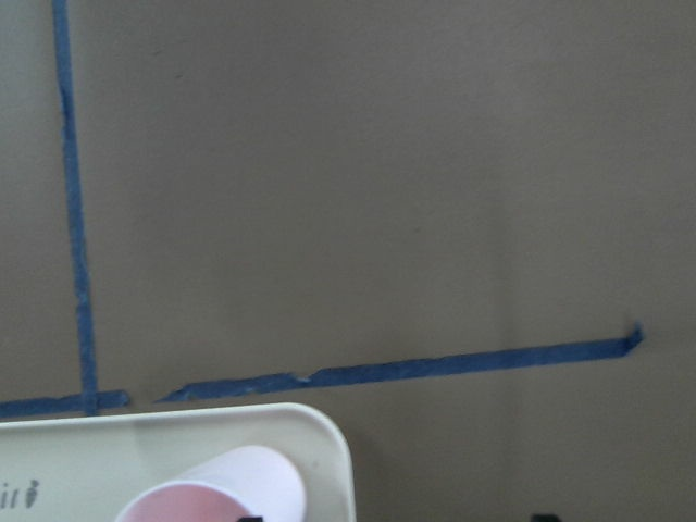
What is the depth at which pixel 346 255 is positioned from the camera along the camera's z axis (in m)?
0.285

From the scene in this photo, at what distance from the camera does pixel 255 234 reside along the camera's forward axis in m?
0.292

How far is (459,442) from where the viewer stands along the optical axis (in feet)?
0.885

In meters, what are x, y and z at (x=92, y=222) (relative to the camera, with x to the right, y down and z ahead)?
(-0.156, -0.023, 0.306)

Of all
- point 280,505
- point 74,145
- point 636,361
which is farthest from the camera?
point 74,145

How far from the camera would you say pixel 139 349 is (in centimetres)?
29.7

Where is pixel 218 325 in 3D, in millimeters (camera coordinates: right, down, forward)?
(-76, 38, 292)

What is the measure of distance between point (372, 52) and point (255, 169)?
0.095 metres

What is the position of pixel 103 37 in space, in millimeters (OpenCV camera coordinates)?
(-153, -138, 313)

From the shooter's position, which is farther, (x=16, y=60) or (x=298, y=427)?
(x=16, y=60)

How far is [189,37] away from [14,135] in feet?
0.421

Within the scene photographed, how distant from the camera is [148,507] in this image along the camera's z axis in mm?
220

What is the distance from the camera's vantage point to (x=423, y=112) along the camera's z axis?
0.931ft

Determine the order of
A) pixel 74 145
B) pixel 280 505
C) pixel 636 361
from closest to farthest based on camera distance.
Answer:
pixel 280 505 → pixel 636 361 → pixel 74 145

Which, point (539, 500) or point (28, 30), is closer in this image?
point (539, 500)

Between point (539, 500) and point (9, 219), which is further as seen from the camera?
point (9, 219)

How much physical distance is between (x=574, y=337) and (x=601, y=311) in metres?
0.020

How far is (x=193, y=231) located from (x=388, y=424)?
0.158m

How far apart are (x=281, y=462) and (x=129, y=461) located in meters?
0.093

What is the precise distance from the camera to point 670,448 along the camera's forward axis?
0.841 ft

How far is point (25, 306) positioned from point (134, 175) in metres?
0.105

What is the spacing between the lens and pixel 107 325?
30.0 centimetres

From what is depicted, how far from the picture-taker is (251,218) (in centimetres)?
29.3
